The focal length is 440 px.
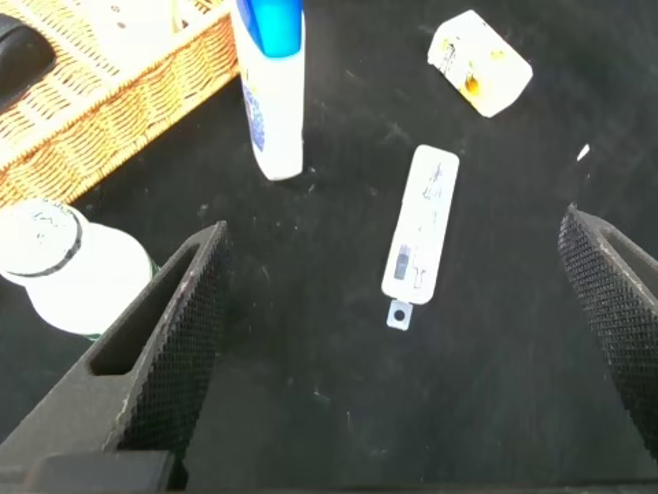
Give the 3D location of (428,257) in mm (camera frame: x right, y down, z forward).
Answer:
(73, 7, 320)

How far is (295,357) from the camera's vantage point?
0.953 feet

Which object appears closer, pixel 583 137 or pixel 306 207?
pixel 306 207

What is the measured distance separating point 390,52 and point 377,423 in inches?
12.23

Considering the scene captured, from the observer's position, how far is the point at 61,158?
11.58 inches

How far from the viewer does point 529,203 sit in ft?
1.132

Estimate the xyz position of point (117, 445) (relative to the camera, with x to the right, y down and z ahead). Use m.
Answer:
(-0.029, 0.028, 0.064)

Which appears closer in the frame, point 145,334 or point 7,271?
point 145,334

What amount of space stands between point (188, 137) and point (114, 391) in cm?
30.9

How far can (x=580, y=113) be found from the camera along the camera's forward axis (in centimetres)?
38.7

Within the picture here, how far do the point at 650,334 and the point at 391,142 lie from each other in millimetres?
296

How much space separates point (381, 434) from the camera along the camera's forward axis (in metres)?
0.274

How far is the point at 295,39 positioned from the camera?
0.713 ft

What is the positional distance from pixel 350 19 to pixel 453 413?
0.347 meters

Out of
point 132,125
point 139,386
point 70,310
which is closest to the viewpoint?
point 139,386

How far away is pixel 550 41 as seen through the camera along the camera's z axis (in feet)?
1.377

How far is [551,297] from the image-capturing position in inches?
12.43

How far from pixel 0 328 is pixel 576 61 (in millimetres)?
518

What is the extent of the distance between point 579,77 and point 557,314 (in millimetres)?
243

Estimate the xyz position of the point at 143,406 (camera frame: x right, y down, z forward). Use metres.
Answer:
(-0.029, 0.025, 0.071)

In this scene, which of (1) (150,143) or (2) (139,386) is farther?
(1) (150,143)

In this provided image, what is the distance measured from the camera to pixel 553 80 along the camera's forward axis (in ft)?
1.313

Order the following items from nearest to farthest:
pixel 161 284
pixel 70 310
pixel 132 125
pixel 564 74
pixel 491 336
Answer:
pixel 161 284, pixel 70 310, pixel 491 336, pixel 132 125, pixel 564 74
